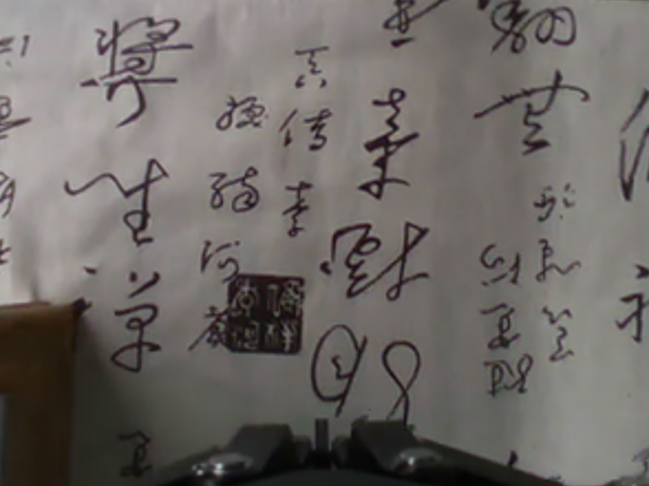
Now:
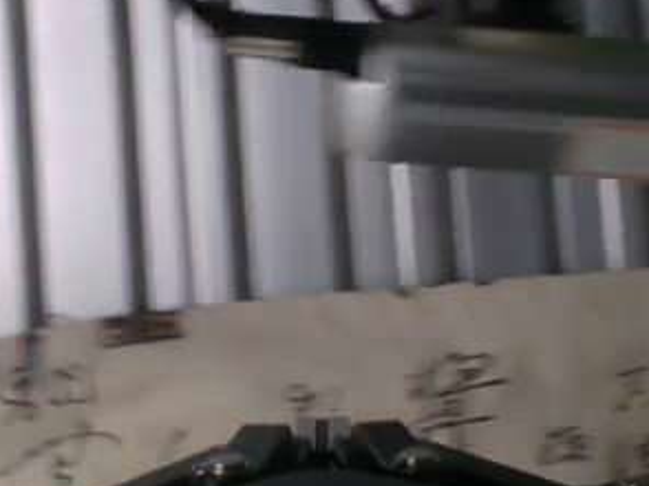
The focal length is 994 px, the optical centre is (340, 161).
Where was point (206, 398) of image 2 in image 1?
out of view
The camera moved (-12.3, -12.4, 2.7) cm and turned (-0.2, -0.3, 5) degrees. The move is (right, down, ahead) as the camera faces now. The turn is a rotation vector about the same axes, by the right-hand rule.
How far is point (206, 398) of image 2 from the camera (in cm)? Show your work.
In image 1: out of view, so can't triangulate
Depth ≈ 37.2 cm
